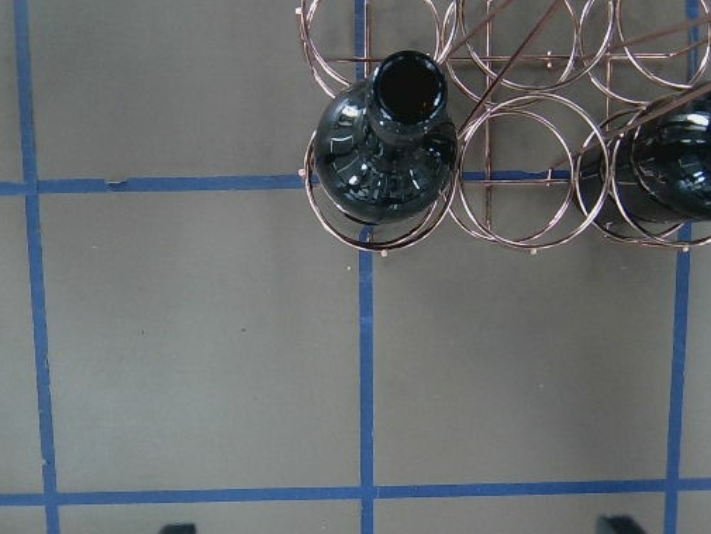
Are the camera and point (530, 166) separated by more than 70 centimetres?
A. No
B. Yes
A

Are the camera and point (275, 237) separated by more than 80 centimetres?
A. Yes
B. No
B

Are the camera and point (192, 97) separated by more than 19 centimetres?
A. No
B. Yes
B

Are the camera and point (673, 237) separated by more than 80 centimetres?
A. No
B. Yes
A

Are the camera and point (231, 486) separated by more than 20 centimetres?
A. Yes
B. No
A

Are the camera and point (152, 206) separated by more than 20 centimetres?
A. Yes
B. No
A

